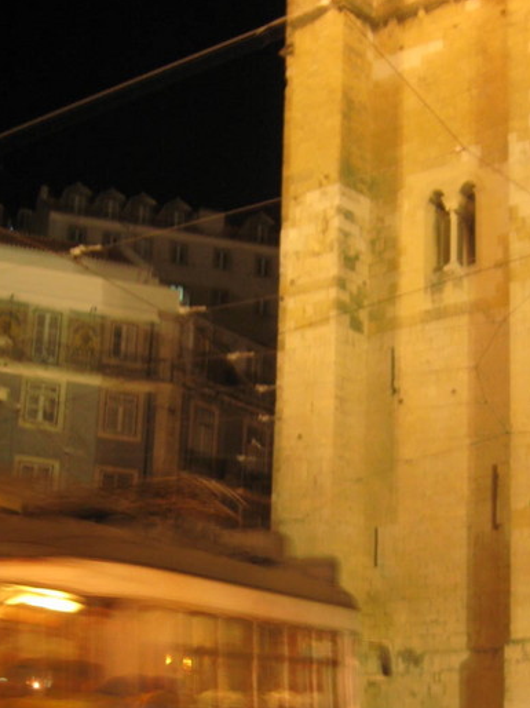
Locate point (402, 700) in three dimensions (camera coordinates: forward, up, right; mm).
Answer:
(21607, -6019, 2399)

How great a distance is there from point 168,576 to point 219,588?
0.81 metres

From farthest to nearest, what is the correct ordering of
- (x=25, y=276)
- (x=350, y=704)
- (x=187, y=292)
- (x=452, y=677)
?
(x=187, y=292), (x=25, y=276), (x=452, y=677), (x=350, y=704)

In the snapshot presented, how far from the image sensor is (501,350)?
71.7 feet

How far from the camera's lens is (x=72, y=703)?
26.3ft

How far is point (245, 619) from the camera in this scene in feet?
33.4

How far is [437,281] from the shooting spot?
76.0ft

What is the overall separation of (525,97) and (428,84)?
3.06 metres

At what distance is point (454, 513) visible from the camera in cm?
2182

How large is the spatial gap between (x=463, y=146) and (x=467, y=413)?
16.5ft

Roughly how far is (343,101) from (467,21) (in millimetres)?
2799

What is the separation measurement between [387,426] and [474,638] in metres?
4.23

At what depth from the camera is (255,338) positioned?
4977cm

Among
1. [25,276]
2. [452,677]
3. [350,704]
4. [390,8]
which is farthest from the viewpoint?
[25,276]

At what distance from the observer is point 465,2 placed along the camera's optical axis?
972 inches

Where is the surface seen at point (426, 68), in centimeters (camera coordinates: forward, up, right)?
(2481, 541, 307)

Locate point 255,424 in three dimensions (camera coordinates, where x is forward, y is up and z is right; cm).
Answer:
(4171, -234, -32)

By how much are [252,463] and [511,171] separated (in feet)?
68.2

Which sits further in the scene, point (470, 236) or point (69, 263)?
point (69, 263)

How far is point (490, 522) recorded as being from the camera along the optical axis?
21.3 m

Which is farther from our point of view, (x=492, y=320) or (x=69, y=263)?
(x=69, y=263)

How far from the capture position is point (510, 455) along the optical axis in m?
20.6
